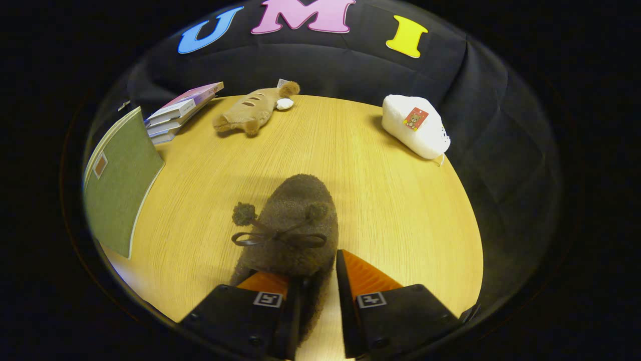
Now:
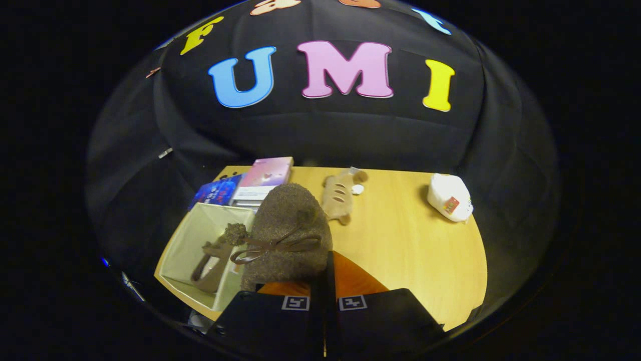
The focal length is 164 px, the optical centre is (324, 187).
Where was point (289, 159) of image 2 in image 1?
[218, 83]
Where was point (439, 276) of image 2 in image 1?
[405, 235]
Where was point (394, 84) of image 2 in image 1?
[352, 25]
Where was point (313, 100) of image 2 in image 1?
[260, 35]
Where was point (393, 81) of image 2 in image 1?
[351, 22]
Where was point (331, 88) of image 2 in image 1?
[281, 25]
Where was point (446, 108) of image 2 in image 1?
[415, 55]
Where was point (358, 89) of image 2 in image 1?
[310, 25]
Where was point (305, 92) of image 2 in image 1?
[254, 30]
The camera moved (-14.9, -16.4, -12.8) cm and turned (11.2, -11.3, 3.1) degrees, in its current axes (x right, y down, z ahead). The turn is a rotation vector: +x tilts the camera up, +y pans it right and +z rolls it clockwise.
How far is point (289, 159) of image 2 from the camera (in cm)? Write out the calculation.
Same point in image 1: (218, 83)
Lens distortion: too large to triangulate
Estimated depth ≈ 60.6 cm
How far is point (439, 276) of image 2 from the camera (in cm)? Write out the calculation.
Same point in image 1: (405, 235)
Lens distortion: too large to triangulate
Estimated depth ≈ 28.8 cm
